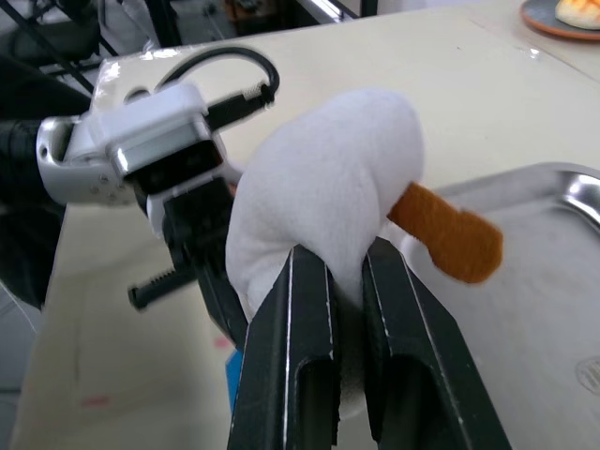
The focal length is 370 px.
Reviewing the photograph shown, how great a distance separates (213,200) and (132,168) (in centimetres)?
4.4

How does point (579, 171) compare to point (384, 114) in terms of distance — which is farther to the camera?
point (579, 171)

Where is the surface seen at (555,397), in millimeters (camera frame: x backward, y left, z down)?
(-205, -146, 99)

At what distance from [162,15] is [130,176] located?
0.991m

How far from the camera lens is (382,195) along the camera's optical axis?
8.8 centimetres

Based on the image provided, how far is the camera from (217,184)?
193 mm

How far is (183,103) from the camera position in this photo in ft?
0.508

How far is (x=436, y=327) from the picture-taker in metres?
0.063

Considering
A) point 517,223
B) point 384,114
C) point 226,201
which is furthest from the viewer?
point 517,223

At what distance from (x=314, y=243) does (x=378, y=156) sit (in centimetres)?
2.7

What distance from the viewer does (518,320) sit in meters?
0.236

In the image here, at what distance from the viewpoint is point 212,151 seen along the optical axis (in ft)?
0.567

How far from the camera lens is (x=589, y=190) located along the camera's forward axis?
289 millimetres

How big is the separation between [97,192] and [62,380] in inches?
4.75

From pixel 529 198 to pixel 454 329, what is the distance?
0.919 ft

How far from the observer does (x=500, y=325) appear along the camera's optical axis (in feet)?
0.768

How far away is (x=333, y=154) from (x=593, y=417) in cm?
22.6

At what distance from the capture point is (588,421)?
0.197 m

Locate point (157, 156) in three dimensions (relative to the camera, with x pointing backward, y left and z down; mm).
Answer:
(-158, 60, -28)

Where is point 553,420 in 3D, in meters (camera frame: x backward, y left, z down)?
(-0.197, -0.139, 0.108)

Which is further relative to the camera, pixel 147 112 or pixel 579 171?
pixel 579 171

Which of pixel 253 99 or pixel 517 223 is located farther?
pixel 517 223

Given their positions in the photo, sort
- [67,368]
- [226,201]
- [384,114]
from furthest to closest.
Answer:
[67,368], [226,201], [384,114]
